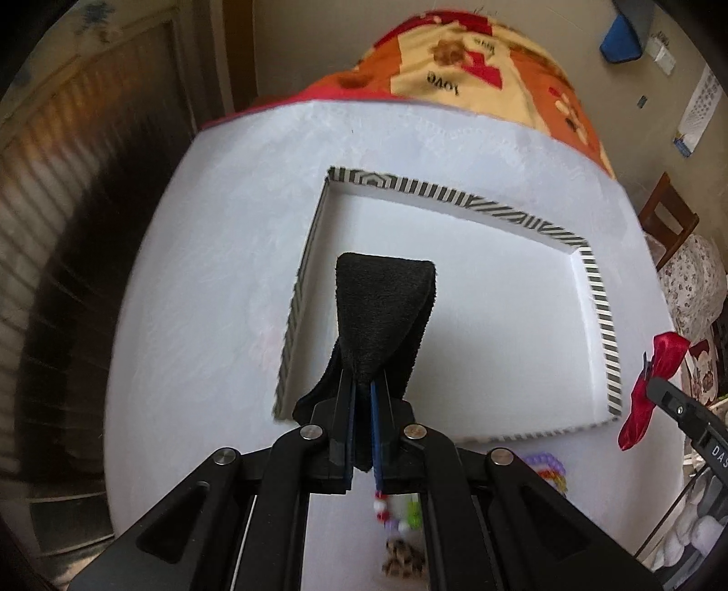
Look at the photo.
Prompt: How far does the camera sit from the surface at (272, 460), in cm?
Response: Around 6.4 cm.

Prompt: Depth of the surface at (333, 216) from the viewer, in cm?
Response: 25.9 cm.

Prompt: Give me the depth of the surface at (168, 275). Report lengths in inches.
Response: It's about 8.3 in away.

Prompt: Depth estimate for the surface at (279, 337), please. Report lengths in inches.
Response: 8.2 in, roughly.

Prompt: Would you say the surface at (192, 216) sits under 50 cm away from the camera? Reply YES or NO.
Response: YES

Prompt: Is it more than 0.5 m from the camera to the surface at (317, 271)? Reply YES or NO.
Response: NO

